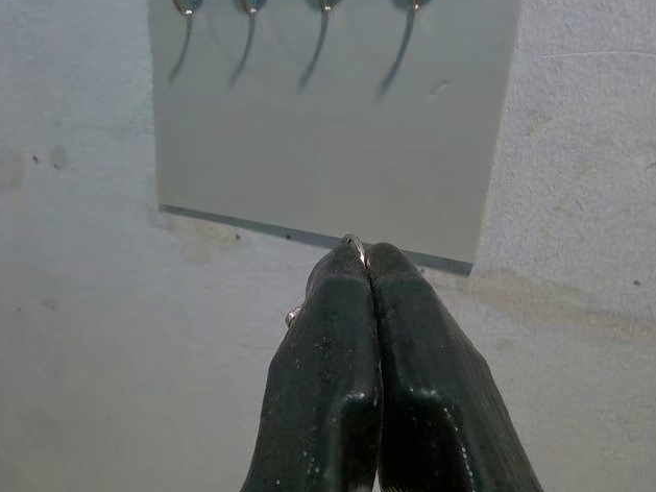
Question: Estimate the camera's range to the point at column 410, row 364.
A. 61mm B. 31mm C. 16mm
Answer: A

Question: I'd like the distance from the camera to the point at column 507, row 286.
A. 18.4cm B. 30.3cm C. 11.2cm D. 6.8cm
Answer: B

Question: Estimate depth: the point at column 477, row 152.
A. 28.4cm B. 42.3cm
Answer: A

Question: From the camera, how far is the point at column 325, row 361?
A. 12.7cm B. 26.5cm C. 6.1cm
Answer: C

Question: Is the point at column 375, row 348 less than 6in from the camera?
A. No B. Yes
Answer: B

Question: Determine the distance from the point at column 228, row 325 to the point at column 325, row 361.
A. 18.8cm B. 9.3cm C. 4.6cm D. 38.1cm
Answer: D

